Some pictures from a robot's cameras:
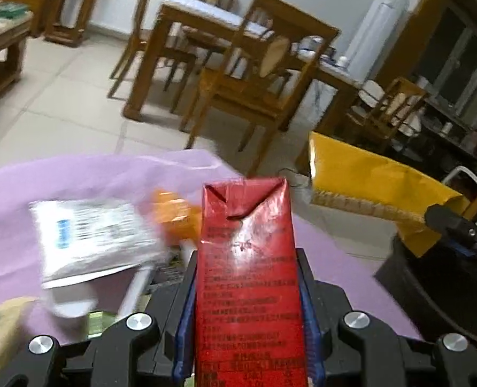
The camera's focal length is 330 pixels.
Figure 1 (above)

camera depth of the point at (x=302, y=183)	2.30 metres.
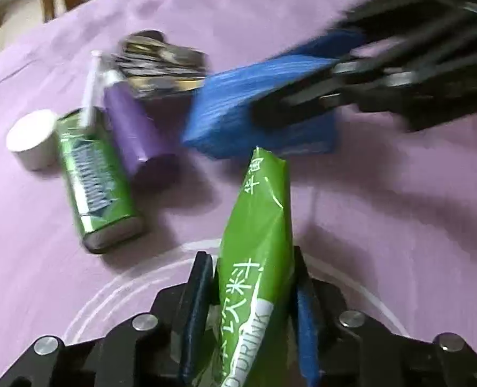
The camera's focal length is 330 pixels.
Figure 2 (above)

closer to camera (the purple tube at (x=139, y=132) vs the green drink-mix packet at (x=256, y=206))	The green drink-mix packet.
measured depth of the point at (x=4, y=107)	0.18 metres.
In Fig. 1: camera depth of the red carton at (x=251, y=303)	0.09 metres.
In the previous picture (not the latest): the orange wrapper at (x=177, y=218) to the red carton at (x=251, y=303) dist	0.19 metres.
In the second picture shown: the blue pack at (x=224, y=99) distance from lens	0.12 metres.
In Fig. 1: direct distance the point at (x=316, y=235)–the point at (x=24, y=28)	2.05 metres.
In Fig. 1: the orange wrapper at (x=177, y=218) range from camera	0.28 metres.
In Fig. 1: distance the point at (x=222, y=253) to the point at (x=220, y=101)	1.55 metres.
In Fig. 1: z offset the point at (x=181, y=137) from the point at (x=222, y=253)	1.97 metres.
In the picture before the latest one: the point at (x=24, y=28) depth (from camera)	1.49 metres.
